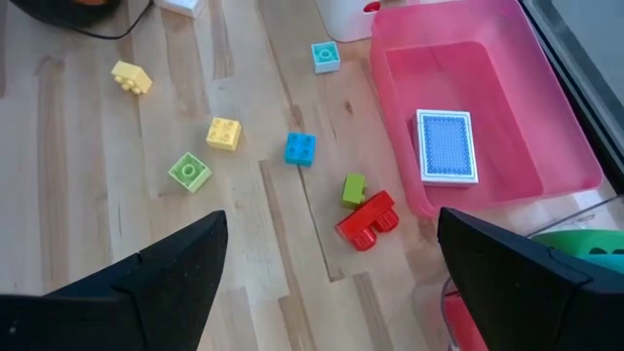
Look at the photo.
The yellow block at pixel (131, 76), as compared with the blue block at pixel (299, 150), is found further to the left in the image.
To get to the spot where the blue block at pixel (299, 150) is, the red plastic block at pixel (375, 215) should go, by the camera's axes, 8.0 centimeters to the left, 7.0 centimeters up and 3.5 centimeters forward.
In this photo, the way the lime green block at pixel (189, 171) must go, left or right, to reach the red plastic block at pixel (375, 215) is right.
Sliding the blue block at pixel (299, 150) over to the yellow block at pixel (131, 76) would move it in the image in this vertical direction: up.
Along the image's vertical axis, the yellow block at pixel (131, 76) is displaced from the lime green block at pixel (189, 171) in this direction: up.
